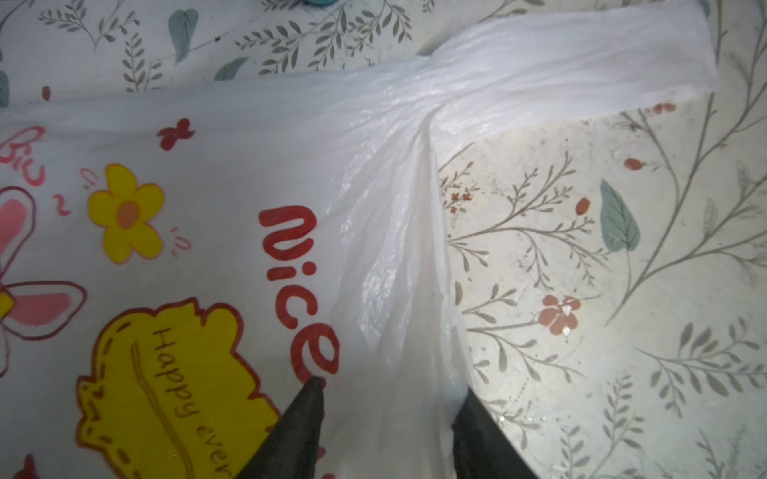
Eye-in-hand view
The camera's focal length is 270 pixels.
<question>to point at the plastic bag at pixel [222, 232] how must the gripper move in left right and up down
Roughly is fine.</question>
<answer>8 cm left and 3 cm up.</answer>
